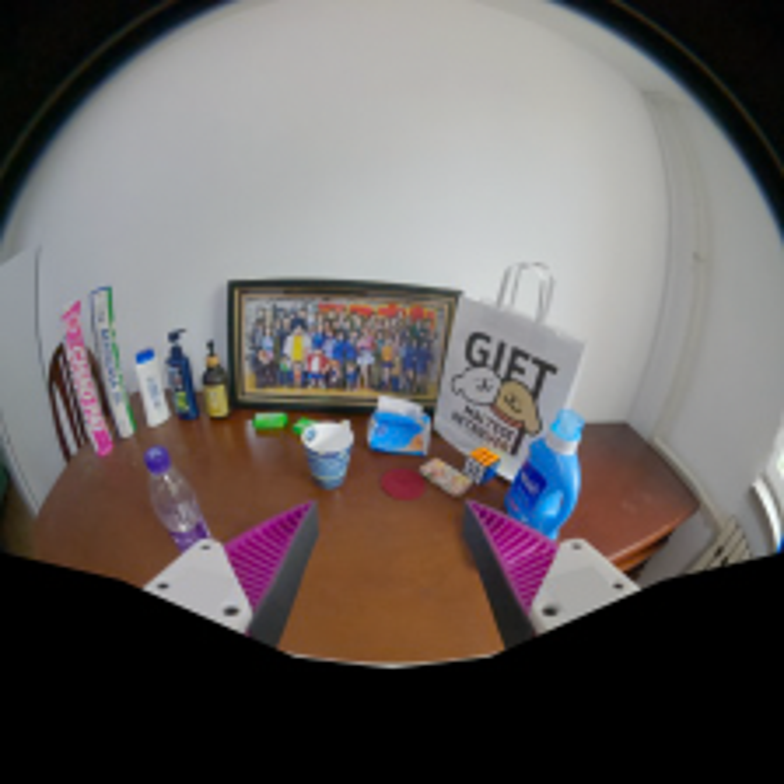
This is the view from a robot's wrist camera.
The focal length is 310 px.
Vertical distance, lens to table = 43.4 cm
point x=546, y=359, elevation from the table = 28.7 cm
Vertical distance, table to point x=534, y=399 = 20.4 cm
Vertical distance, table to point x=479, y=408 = 12.7 cm
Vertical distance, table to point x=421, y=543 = 0.0 cm
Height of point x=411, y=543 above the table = 0.0 cm
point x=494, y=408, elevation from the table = 14.5 cm
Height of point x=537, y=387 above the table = 22.9 cm
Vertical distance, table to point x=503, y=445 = 7.8 cm
